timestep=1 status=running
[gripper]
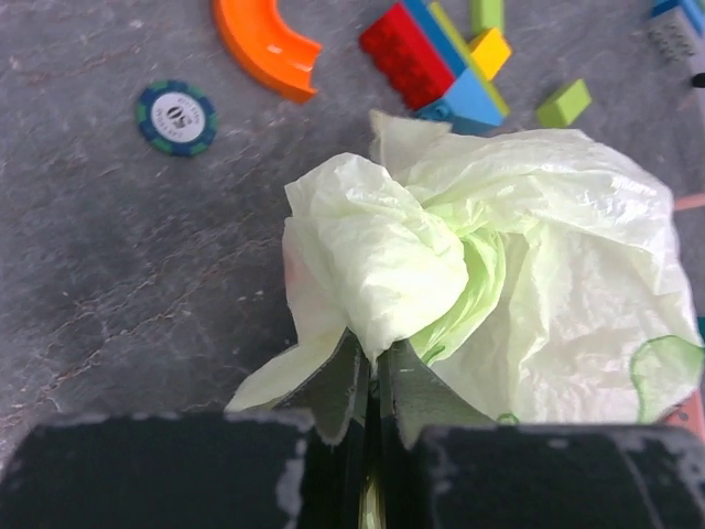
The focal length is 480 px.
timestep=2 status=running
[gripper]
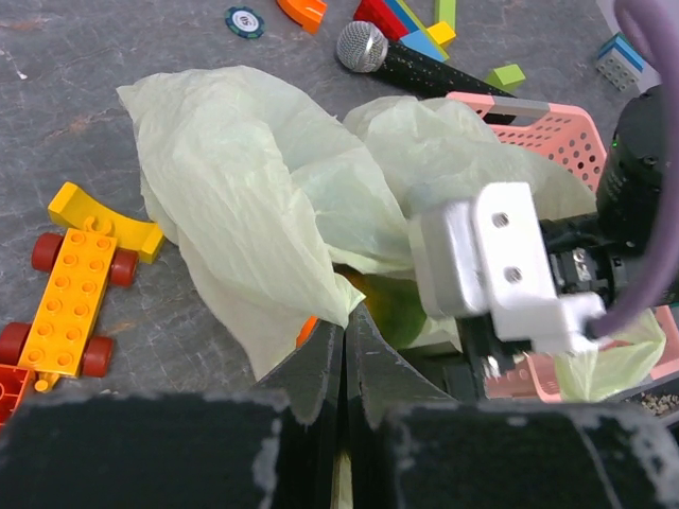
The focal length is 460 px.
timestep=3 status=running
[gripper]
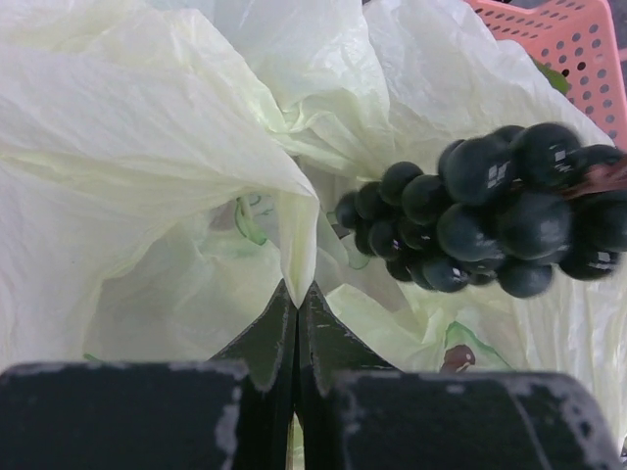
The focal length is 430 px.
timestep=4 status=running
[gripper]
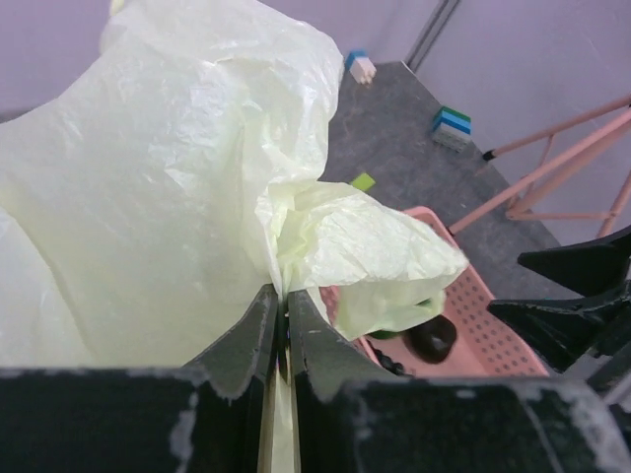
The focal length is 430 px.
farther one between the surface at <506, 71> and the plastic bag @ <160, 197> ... surface at <506, 71>
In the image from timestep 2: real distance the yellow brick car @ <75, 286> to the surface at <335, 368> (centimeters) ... 27.7
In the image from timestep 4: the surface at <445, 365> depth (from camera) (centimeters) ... 58.6
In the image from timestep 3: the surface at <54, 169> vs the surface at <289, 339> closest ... surface at <289, 339>
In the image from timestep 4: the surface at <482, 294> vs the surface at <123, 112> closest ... surface at <123, 112>
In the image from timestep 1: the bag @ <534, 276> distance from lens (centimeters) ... 16.1
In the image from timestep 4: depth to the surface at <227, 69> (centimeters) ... 15.6
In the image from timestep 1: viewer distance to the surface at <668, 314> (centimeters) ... 17.0
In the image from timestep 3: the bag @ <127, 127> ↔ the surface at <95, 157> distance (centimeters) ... 1.3
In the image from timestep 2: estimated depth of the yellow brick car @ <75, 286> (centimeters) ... 30.8
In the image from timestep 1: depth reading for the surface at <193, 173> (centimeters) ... 26.1
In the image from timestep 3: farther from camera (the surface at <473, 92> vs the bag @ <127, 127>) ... surface at <473, 92>
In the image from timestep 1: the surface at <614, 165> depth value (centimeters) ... 17.4
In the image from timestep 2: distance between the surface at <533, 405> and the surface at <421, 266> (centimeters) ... 14.0
